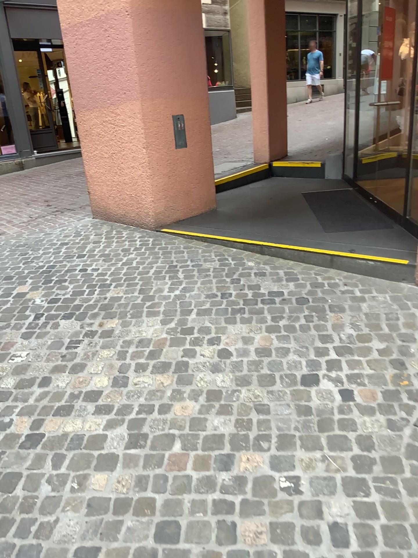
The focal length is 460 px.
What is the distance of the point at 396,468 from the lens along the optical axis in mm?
1766

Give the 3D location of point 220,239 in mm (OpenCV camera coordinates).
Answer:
(102, -286, 4000)

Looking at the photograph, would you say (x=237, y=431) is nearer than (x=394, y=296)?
Yes

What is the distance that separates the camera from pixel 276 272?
3373 millimetres

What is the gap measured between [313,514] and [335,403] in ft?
1.93

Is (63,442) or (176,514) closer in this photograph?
(176,514)

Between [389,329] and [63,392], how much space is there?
180 centimetres

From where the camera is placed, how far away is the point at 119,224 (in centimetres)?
472

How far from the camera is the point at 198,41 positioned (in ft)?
14.7

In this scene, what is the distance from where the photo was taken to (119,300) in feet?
10.5

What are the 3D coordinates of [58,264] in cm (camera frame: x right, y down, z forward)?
(-125, -8, 388)

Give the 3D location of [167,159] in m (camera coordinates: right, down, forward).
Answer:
(-0.39, -1.09, 4.45)

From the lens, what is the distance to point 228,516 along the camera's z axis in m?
1.65

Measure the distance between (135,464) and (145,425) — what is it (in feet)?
0.72

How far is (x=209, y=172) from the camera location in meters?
4.90

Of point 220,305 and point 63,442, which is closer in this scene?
point 63,442

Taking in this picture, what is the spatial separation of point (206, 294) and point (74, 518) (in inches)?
68.4

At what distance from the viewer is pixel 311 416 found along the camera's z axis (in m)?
2.05

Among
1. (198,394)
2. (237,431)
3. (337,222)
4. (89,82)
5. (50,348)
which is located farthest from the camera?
(89,82)

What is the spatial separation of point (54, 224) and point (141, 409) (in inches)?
127

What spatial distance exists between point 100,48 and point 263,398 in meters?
3.49

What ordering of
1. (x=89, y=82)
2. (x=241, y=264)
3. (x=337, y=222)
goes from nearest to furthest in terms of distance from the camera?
(x=241, y=264)
(x=337, y=222)
(x=89, y=82)

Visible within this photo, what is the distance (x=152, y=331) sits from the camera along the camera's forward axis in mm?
2828
